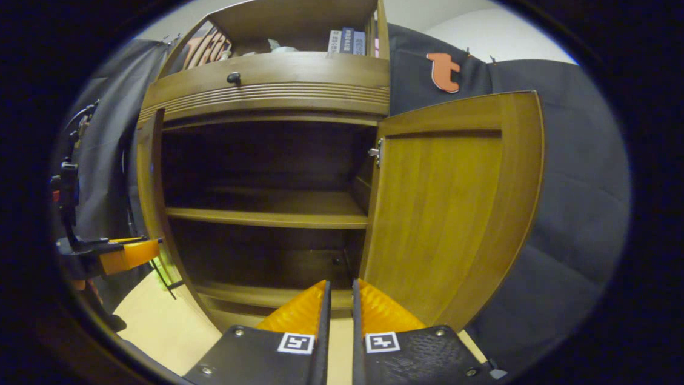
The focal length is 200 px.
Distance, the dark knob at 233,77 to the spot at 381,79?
My estimate is 23.4 cm.

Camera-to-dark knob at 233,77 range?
It's about 21.3 cm away.

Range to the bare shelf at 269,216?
Depth: 34.1 cm.

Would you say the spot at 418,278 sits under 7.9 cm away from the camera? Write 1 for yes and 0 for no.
0

